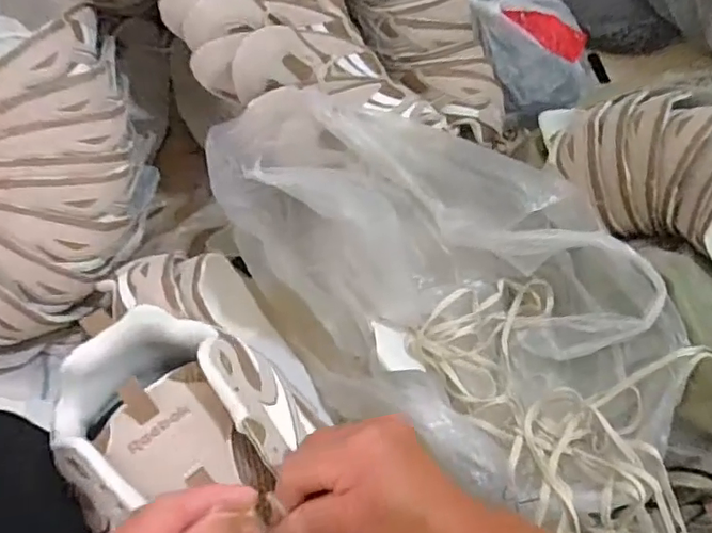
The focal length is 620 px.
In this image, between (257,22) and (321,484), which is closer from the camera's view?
(321,484)

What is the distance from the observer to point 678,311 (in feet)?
2.033

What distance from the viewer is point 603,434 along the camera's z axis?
62.4 cm

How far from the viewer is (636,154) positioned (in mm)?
652

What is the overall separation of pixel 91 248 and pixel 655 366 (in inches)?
23.20

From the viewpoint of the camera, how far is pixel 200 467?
31.7cm

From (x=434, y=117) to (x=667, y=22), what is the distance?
1.540ft

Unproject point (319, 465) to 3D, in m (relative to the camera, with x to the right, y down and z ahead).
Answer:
(-0.016, 0.088, 0.277)

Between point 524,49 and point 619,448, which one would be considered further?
point 524,49

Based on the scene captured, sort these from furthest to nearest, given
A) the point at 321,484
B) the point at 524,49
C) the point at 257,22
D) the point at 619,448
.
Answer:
the point at 524,49
the point at 257,22
the point at 619,448
the point at 321,484

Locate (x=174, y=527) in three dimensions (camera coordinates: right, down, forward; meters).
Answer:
(-0.076, 0.110, 0.268)

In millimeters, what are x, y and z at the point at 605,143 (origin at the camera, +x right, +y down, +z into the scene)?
(273, -135, 662)

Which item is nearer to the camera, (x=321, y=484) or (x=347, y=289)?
(x=321, y=484)

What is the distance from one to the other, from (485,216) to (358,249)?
0.159 meters

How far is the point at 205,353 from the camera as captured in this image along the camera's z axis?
13.01 inches

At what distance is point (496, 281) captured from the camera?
709 millimetres

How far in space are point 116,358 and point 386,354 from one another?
1.064ft

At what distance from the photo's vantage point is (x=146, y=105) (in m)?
0.906

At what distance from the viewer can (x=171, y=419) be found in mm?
330

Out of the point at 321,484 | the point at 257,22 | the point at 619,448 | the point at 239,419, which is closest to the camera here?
the point at 321,484

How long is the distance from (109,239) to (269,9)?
313 millimetres

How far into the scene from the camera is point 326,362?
2.365 feet

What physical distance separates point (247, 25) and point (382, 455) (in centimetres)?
56.0
